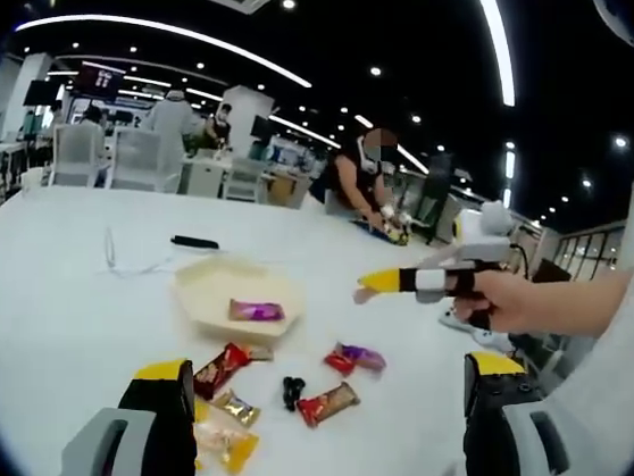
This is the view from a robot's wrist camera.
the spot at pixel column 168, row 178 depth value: 1.517 m
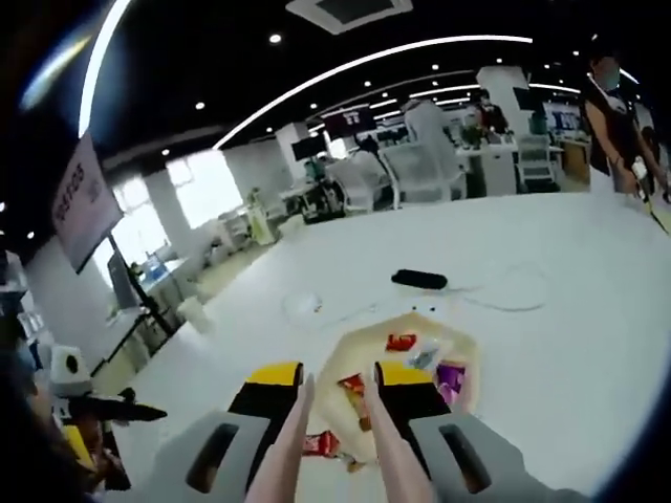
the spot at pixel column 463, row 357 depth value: 0.226 m
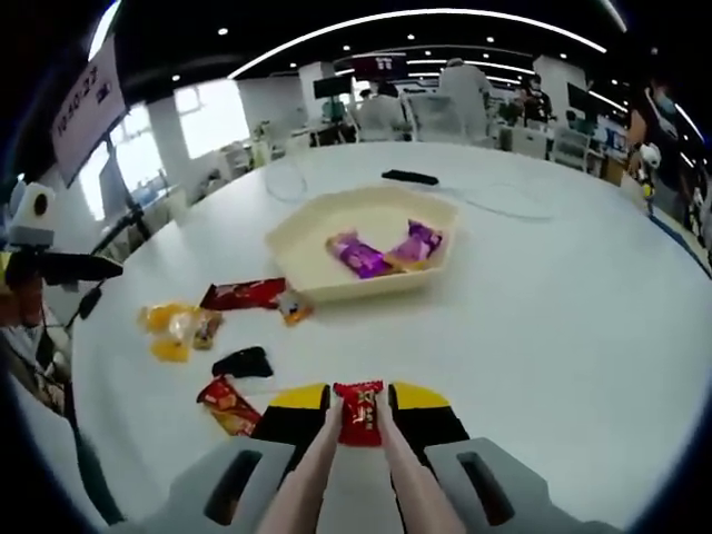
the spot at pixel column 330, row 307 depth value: 0.201 m
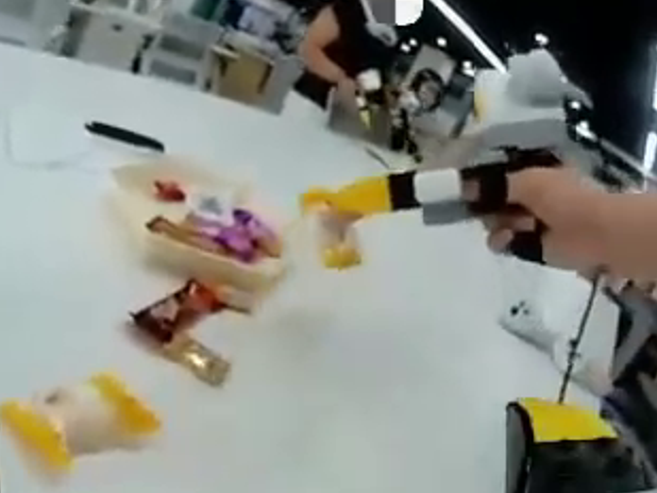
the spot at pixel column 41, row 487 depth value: 0.157 m
